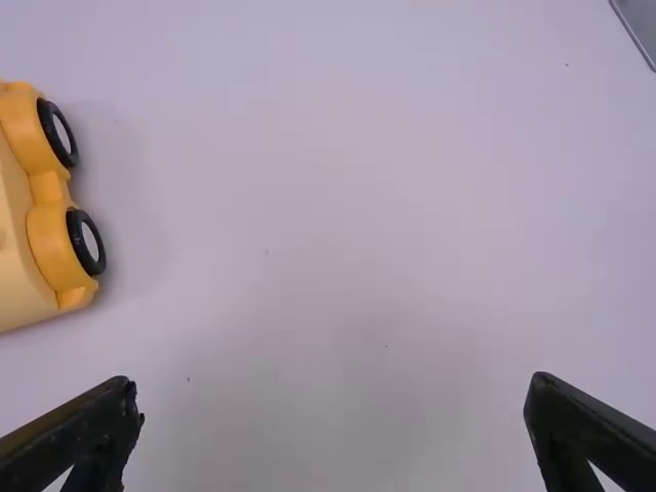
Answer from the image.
Which lies at the greater depth: the spot at <92, 204> or the spot at <558, 108>?
[A] the spot at <558, 108>
[B] the spot at <92, 204>
Answer: A
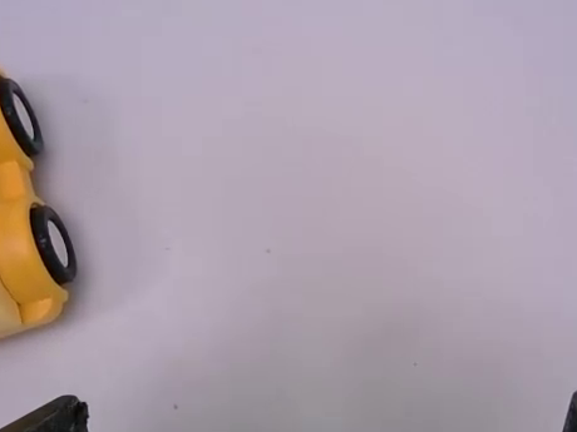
Which lies at the greater depth: the spot at <223, 373> or the spot at <242, 95>?
[A] the spot at <223, 373>
[B] the spot at <242, 95>
Answer: B
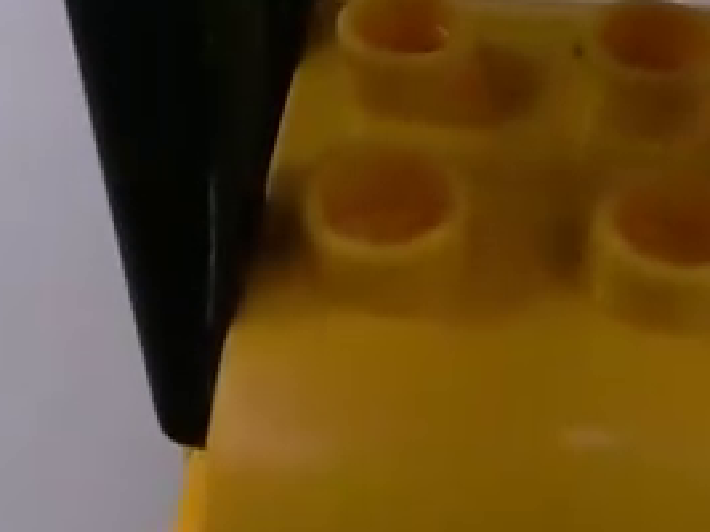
Which lies at the greater depth: the spot at <206, 408> or the spot at <41, 182>?
[A] the spot at <41, 182>
[B] the spot at <206, 408>
Answer: A
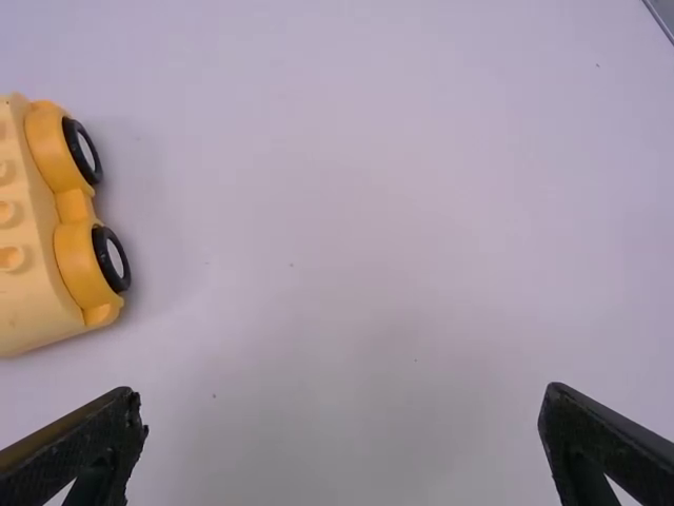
Which lies at the greater depth: the spot at <486, 473> or the spot at <94, 417>?
[A] the spot at <94, 417>
[B] the spot at <486, 473>
Answer: B
